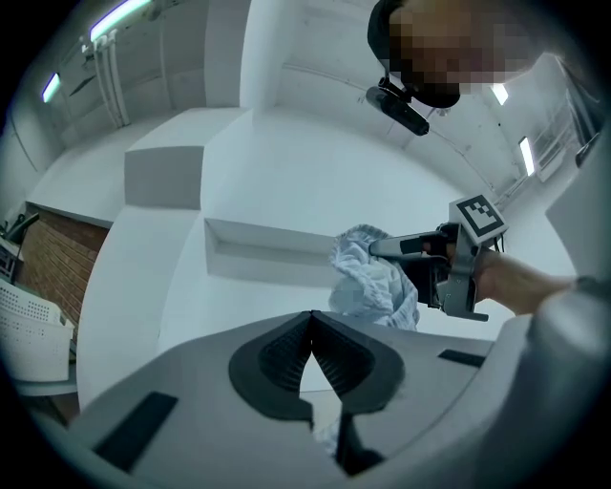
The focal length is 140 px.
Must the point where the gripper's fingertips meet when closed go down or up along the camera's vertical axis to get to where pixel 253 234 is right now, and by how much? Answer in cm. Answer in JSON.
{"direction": "up", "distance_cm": 8.3}

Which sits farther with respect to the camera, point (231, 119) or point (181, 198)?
point (231, 119)

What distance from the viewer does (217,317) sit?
1.355 ft

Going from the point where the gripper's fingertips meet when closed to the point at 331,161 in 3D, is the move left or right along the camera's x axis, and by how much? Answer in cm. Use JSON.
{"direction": "right", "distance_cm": 13.0}

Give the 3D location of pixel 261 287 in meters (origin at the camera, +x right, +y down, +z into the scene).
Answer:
(-0.168, 0.162, 0.502)

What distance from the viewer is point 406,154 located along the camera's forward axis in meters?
1.342

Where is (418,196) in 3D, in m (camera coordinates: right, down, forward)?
(0.786, -0.330, 0.843)

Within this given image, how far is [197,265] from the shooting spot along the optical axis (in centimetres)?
39.4

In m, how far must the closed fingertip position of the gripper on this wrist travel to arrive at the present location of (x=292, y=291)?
0.436

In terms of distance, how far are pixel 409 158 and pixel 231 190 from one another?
1.816 m

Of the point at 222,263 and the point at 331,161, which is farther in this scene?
the point at 331,161

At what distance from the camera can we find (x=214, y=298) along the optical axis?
1.441ft

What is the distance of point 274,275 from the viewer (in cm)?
53.4

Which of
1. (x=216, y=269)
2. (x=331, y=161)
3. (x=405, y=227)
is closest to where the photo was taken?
(x=216, y=269)

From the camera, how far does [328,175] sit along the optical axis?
2.162 feet

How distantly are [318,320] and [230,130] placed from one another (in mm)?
673

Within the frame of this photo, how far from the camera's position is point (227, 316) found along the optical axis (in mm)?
424

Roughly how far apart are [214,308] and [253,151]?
72.1cm

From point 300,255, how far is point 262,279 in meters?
0.182

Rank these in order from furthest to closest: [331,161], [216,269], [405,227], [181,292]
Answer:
[331,161]
[405,227]
[216,269]
[181,292]

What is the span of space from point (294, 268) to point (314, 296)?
13.3cm

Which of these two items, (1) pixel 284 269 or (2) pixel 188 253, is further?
(1) pixel 284 269

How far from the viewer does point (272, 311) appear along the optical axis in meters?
0.471

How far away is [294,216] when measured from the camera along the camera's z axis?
0.488 metres

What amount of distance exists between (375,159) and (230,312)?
1.277 m

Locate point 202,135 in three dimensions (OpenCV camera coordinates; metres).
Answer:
(-0.346, -0.359, 0.349)

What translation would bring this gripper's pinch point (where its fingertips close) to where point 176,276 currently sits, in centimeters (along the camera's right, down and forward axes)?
(-34.2, 3.2, 17.9)
